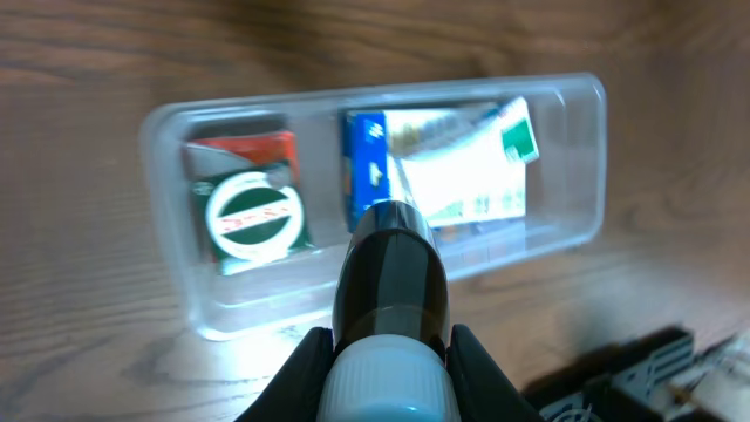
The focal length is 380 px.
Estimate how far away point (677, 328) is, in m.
0.56
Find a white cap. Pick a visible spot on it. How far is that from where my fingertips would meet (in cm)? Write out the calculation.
Where the fingertips would meet: at (374, 346), depth ~ 9.5 cm
White cap: at (389, 385), depth ~ 6.8 cm
Ahead = object depth - fingertip depth = 6.8 - 9.5 = -2.7 cm
Right of the fingertips ~ 0.3 cm
Down from the fingertips ~ -0.3 cm
Straight-line distance = sqrt(ahead**2 + right**2 + down**2) = sqrt((-2.7)**2 + 0.3**2 + (-0.3)**2) = 2.7 cm
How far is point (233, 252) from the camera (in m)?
0.24
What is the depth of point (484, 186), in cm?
34.8
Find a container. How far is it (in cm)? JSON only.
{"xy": [277, 294], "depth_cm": 32.2}
